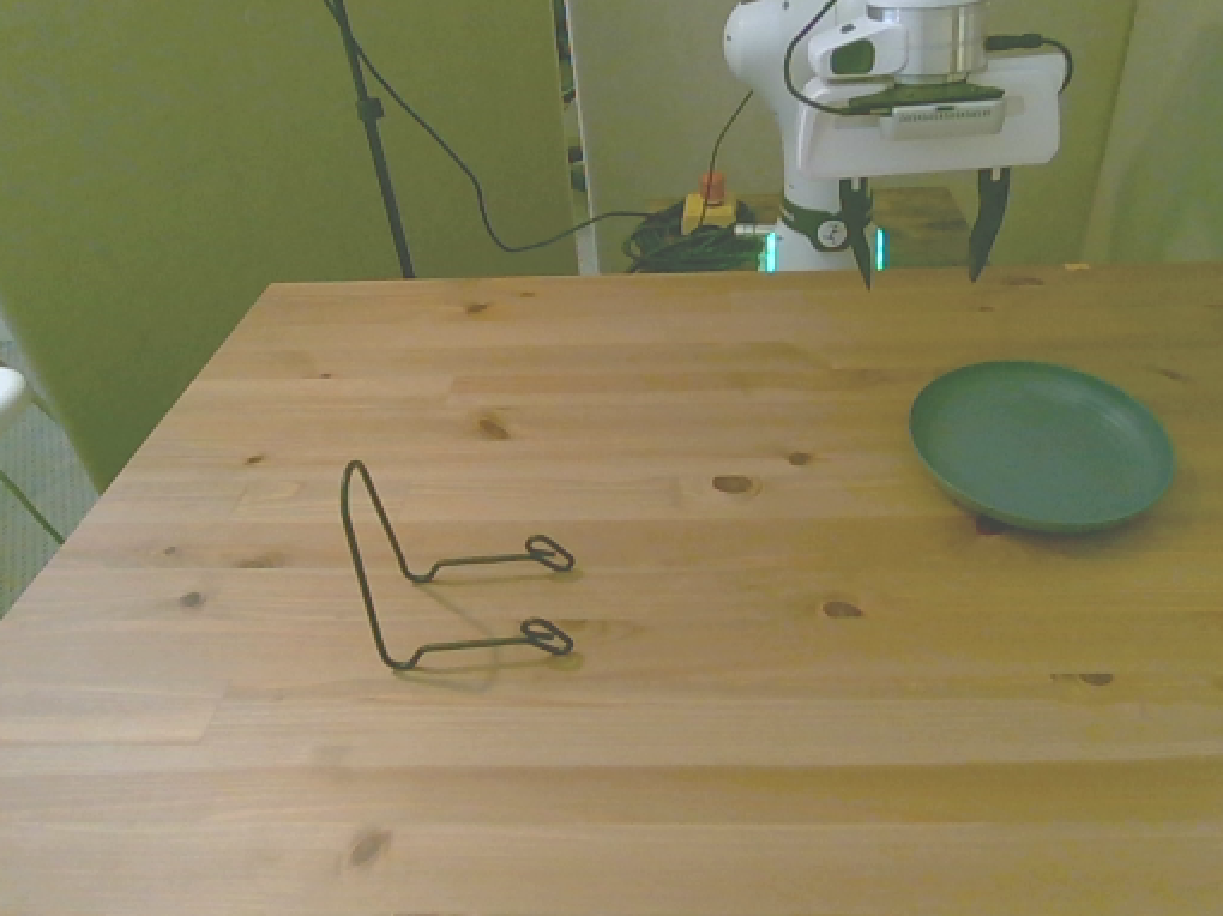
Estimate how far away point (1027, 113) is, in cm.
69.3
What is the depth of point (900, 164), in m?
0.713
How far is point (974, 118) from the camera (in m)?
0.696
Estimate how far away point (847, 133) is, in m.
0.704
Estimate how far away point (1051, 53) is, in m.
0.687
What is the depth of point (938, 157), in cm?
70.9
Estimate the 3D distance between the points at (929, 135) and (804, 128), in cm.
9.4
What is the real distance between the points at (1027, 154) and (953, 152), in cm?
5.6
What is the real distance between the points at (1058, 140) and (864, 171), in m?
0.144
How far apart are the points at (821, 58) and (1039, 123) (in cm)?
17.3
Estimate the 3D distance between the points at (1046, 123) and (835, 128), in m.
0.155
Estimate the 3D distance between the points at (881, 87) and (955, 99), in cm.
6.0
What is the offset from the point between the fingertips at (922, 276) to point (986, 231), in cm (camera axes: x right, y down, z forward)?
4.3, -3.4, -3.2
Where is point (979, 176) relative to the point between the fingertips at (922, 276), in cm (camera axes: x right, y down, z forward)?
3.2, -7.4, -5.0
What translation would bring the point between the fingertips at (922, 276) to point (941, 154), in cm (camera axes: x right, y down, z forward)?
-0.2, -8.8, -6.6
